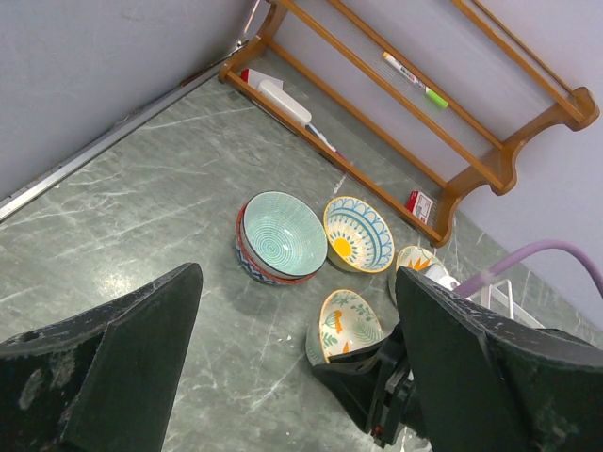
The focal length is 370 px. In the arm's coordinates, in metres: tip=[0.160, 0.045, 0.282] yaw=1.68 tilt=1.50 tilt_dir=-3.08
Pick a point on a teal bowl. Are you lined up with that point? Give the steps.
Teal bowl: pixel (283, 234)
Where the gripper would land if lowered straight down: (149, 393)
Gap right in the image ≈ 0.106 m
Gap up in the image ≈ 0.191 m
Image right, in the arm's axes = (cos(yaw), sin(yaw)) = (cos(1.68), sin(1.68)) = (-0.109, 0.994)
Image up, in the arm's axes = (-sin(yaw), cos(yaw)) = (-0.994, -0.109)
Move = gap right × image right + gap up × image up = 0.106 × (-0.109, 0.994) + 0.191 × (-0.994, -0.109) = (-0.201, 0.085) m
Goal = tip + move = (0.160, 0.045) + (-0.201, 0.085) = (-0.041, 0.130) m
Distance to move = √((-0.201)² + 0.085²) = 0.218 m
Lined up (within 0.02 m)? 0.218 ≥ 0.02, so no
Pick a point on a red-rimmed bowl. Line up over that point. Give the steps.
Red-rimmed bowl: pixel (250, 268)
Where the gripper would land if lowered straight down: (149, 393)
Gap right in the image ≈ 0.070 m
Gap up in the image ≈ 0.132 m
Image right, in the arm's axes = (cos(yaw), sin(yaw)) = (cos(1.68), sin(1.68)) = (-0.109, 0.994)
Image up, in the arm's axes = (-sin(yaw), cos(yaw)) = (-0.994, -0.109)
Move = gap right × image right + gap up × image up = 0.070 × (-0.109, 0.994) + 0.132 × (-0.994, -0.109) = (-0.139, 0.055) m
Goal = tip + move = (0.160, 0.045) + (-0.139, 0.055) = (0.021, 0.100) m
Distance to move = √((-0.139)² + 0.055²) = 0.149 m
Lined up to begin with (within 0.02 m)? 0.149 ≥ 0.02, so no
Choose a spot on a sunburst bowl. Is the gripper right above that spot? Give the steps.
Sunburst bowl: pixel (359, 234)
Where the gripper would land if lowered straight down: (149, 393)
Gap right in the image ≈ 0.250 m
Gap up in the image ≈ 0.254 m
Image right, in the arm's axes = (cos(yaw), sin(yaw)) = (cos(1.68), sin(1.68)) = (-0.109, 0.994)
Image up, in the arm's axes = (-sin(yaw), cos(yaw)) = (-0.994, -0.109)
Move = gap right × image right + gap up × image up = 0.250 × (-0.109, 0.994) + 0.254 × (-0.994, -0.109) = (-0.280, 0.221) m
Goal = tip + move = (0.160, 0.045) + (-0.280, 0.221) = (-0.120, 0.266) m
Distance to move = √((-0.280)² + 0.221²) = 0.357 m
Lined up (within 0.02 m)? 0.357 ≥ 0.02, so no
